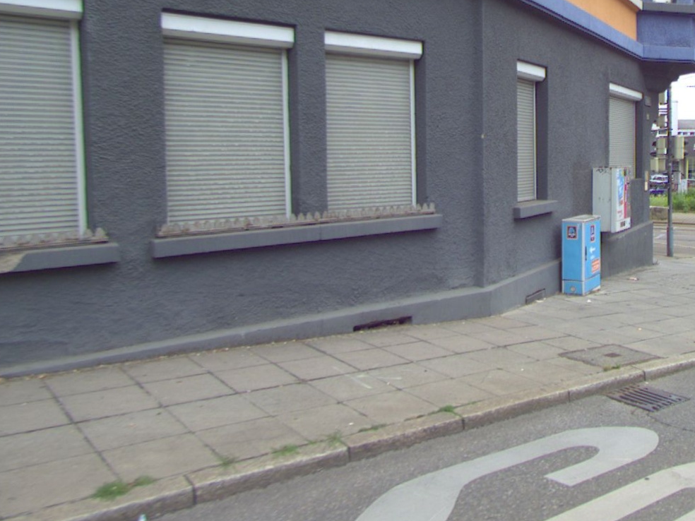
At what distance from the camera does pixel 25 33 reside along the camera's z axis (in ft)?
17.9

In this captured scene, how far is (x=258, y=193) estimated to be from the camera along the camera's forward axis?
260 inches

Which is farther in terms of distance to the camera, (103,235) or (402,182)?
(402,182)

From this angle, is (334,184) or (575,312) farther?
(575,312)

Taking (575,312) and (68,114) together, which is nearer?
(68,114)

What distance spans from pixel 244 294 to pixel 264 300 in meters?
0.22

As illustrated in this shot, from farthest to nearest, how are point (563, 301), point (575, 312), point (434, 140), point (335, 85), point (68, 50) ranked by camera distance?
point (563, 301) > point (575, 312) > point (434, 140) > point (335, 85) > point (68, 50)

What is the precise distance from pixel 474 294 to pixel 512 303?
2.59 feet

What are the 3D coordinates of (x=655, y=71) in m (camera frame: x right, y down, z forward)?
(6.26, -3.69, 13.32)

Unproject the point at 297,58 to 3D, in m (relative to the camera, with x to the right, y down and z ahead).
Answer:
(-0.45, -1.78, 6.41)

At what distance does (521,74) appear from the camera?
850cm

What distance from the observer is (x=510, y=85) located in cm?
806

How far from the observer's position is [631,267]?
12.6 metres

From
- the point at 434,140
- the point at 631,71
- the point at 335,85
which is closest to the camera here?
the point at 335,85

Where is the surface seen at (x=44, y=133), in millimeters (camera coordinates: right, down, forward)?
(-2251, -938, 5652)

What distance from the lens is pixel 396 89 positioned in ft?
23.8

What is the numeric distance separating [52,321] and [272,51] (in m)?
2.84

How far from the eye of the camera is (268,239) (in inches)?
250

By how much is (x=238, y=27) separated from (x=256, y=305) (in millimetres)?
2346

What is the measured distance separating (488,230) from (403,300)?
1.33 metres

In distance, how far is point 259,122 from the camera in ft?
21.4

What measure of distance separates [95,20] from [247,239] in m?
2.02

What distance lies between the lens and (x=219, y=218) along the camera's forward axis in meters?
6.45
